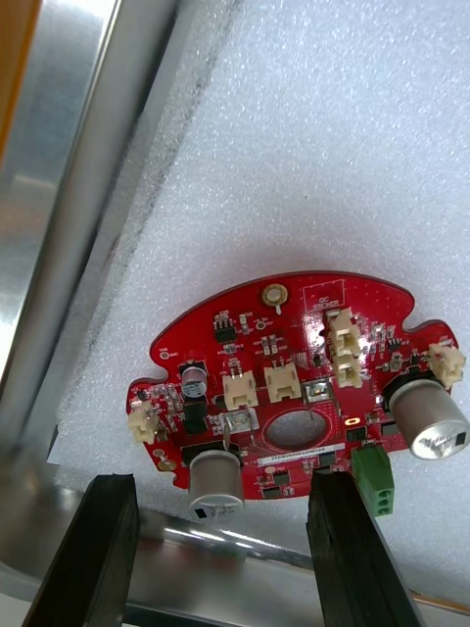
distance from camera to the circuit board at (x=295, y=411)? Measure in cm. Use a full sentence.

Along the camera's viewing axis, the circuit board at (x=295, y=411) is 11.1 cm out.

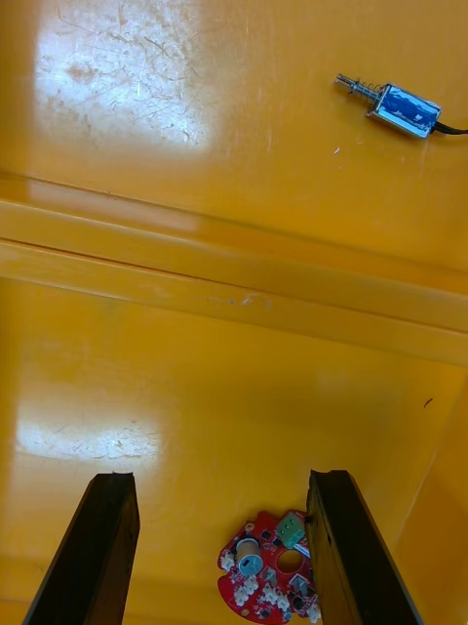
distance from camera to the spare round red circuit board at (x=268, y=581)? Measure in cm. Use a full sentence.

Along the camera's viewing axis, the spare round red circuit board at (x=268, y=581) is 26.5 cm out.

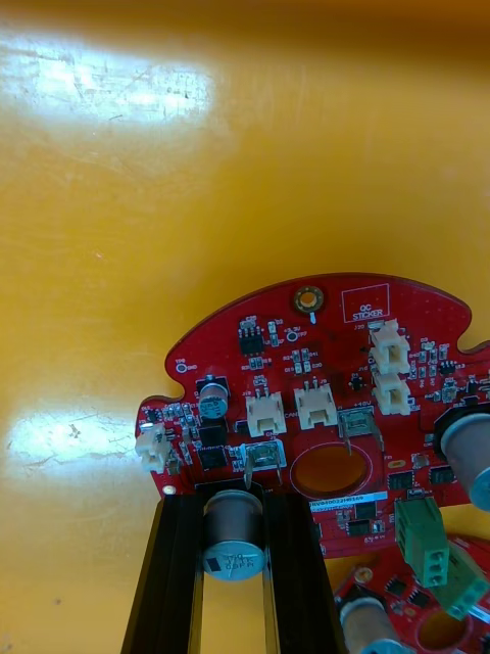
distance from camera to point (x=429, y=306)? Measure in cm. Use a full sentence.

Along the camera's viewing axis, point (x=429, y=306) is 9.2 cm out.

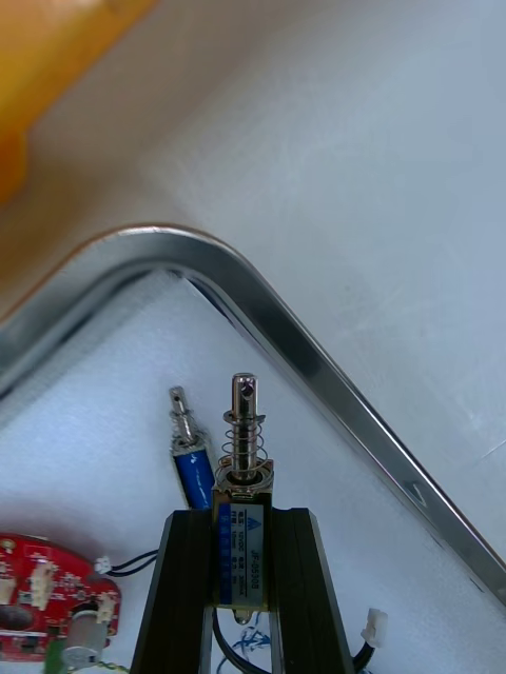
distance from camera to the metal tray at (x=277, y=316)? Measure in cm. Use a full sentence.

Along the camera's viewing axis, the metal tray at (x=277, y=316) is 13.2 cm out.

